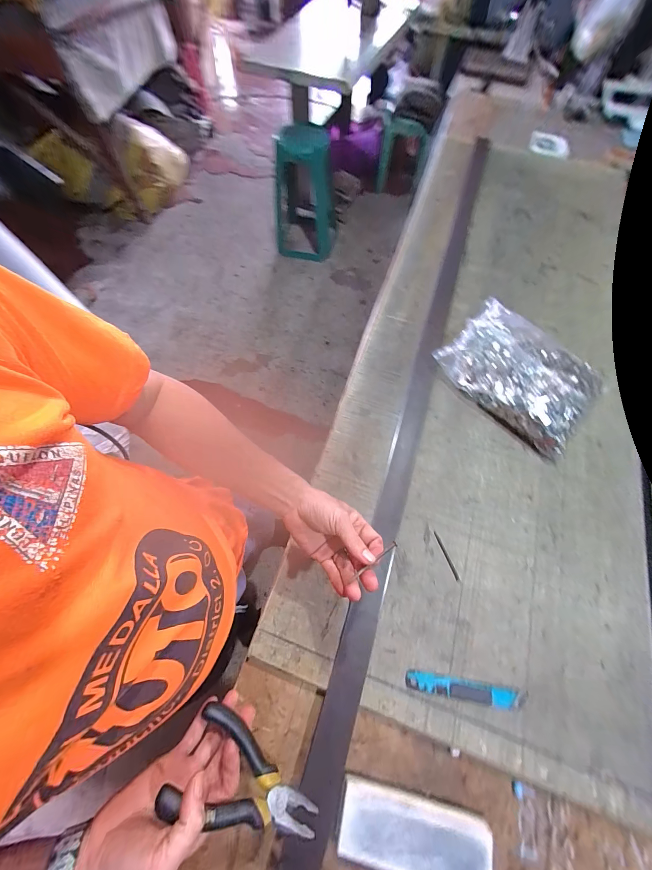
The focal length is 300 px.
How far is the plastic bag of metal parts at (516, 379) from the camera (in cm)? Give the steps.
Endpoints: (462, 329), (580, 421)
Physical span ≈ 29.1 cm
Apparent span = √((580 − 462)² + (421 − 329)²) = 150 px
Depth = focal length × physical span ÷ apparent span = 300 × 29.1 ÷ 150 = 58.2 cm
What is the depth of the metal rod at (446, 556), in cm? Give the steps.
Endpoints: (433, 530), (460, 583)
Physical span ≈ 9.7 cm
Apparent span = √((460 − 433)² + (583 − 530)²) = 59 px
Depth = focal length × physical span ÷ apparent span = 300 × 9.7 ÷ 59 = 49.3 cm
